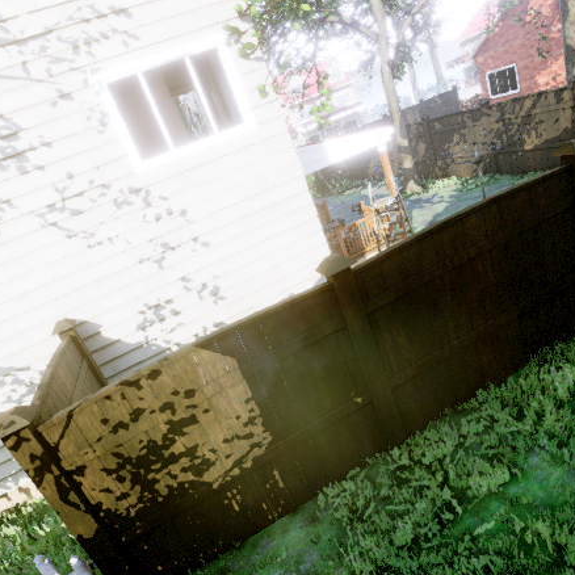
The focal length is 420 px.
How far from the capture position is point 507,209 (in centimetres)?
496

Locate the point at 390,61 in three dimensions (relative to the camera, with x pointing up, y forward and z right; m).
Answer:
(7.98, 14.94, 3.62)

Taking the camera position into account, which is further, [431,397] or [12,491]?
[12,491]

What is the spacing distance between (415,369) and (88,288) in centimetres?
489

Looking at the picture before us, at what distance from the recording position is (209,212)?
680 cm

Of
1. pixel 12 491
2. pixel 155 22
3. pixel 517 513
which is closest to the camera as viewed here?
pixel 517 513

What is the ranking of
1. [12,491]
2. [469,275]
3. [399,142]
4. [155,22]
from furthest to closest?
[399,142], [12,491], [155,22], [469,275]

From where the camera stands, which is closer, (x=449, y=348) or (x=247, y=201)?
(x=449, y=348)

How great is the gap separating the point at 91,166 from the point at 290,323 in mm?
3997

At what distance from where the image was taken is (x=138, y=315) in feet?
22.2

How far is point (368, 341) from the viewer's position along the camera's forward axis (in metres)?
4.60

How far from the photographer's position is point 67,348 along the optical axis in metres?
5.79

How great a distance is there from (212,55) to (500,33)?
1955cm

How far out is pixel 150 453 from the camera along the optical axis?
4.09m

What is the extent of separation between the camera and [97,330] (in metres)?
6.59

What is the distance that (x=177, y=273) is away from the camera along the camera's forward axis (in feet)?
22.4

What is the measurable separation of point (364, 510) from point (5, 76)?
696cm

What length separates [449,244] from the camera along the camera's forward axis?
15.7 feet

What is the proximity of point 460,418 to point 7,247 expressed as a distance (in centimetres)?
655

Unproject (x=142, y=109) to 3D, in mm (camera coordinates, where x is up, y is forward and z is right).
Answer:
(3733, 8866, -3055)

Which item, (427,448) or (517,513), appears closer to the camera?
(517,513)

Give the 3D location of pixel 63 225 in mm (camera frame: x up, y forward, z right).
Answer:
(908, 6140, -3276)

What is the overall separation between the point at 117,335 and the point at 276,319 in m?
3.62
